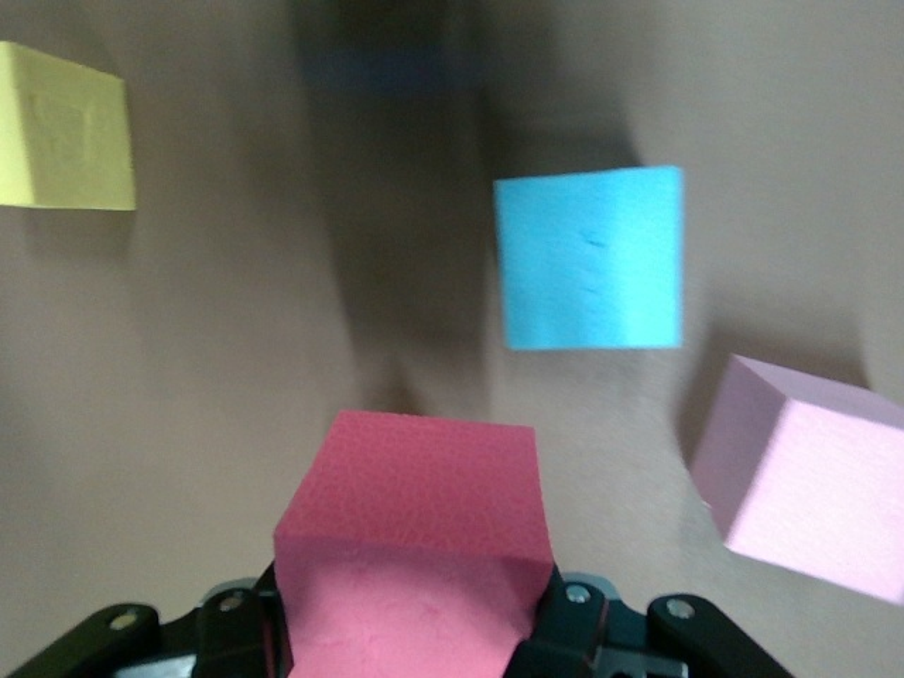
<question>If a tool must reach the blue block @ (588, 240) from the side facing the pink block @ (415, 551), is that right or left, from the camera's view?</question>
<answer>left</answer>
<question>Which direction, right or left in the image, do you nudge the blue block @ (588, 240) to move it farther from the pink block @ (415, 551)?</question>
<answer>right</answer>
<question>If this image loads line by line from the bottom up, which of the yellow cube @ (64, 116) or the pink block @ (415, 551) appears on screen first?</question>
<answer>the pink block</answer>
<question>Drag the yellow cube @ (64, 116) horizontally toward the nearest side edge of the frame. Which of its sides is at the front, right or left?</question>
<answer>left</answer>
